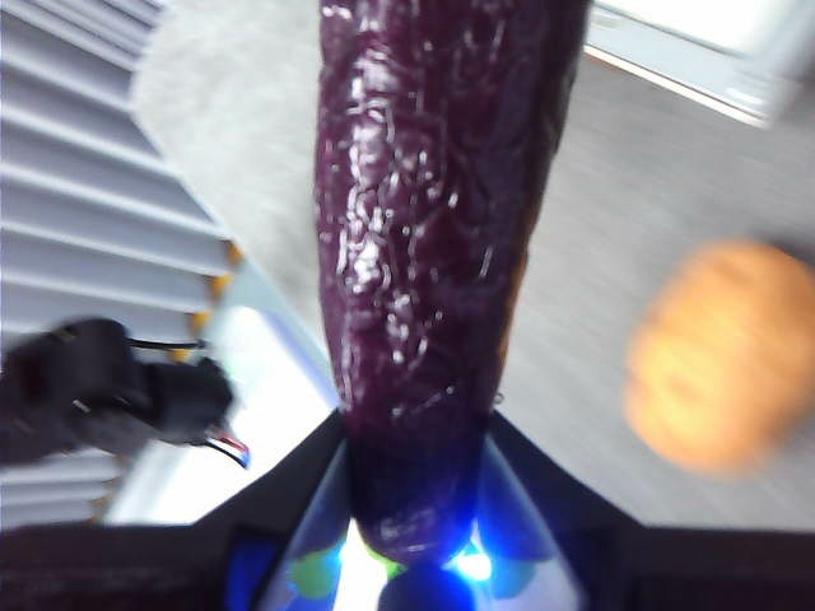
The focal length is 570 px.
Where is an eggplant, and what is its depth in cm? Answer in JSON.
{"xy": [446, 92], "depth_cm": 7.6}
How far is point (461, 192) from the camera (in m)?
0.081
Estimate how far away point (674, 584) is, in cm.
5.4
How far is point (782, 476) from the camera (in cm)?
24.0
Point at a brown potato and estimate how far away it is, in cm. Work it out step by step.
Pixel: (722, 349)
Edges: (720, 243), (720, 471)
Apparent span = 471 − 243 = 228 px
True span ≈ 9.0 cm
Distance from the camera = focal length × true span ÷ apparent span = 570 × 9.0 ÷ 228 = 22.5 cm
